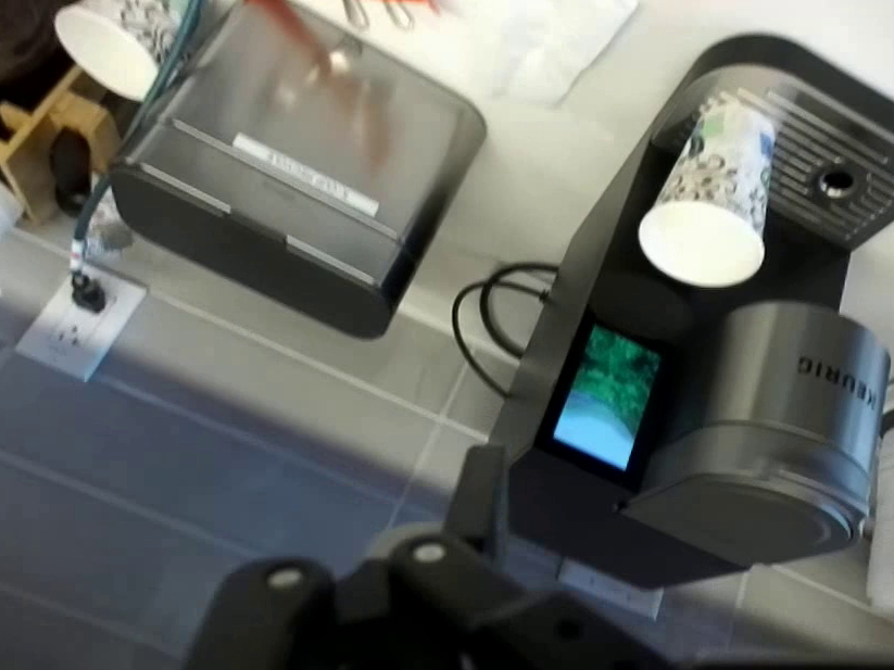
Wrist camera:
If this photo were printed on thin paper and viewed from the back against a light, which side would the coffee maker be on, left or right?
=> left
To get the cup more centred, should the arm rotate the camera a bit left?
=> no
